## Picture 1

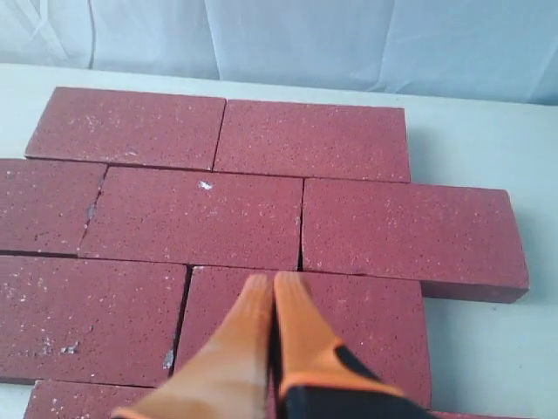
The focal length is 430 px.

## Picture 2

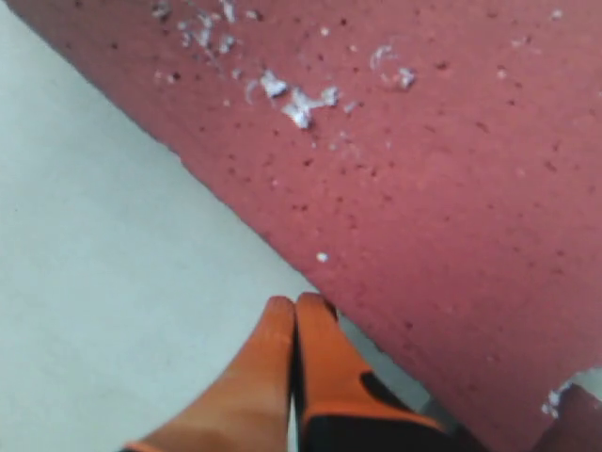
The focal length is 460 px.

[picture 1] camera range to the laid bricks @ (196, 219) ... 0.491 metres
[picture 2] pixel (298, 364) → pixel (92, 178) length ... 0.098 metres
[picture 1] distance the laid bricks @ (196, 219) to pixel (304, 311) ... 0.410 metres
